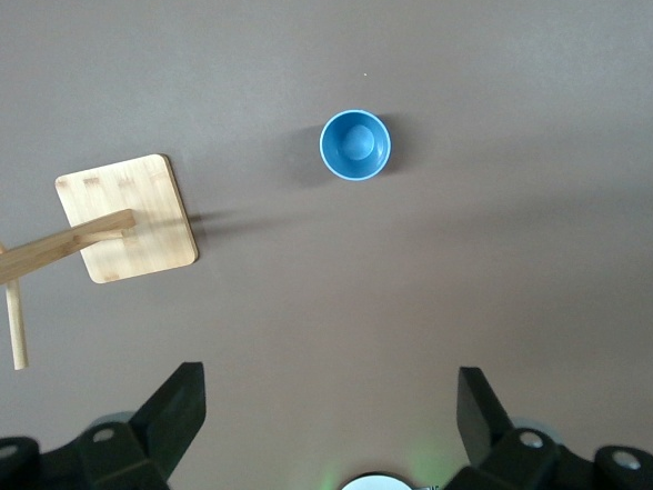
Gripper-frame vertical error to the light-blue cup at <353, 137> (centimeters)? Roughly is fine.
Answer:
up 15 centimeters
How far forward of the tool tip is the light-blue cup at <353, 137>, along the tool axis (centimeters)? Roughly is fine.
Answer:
42 centimeters
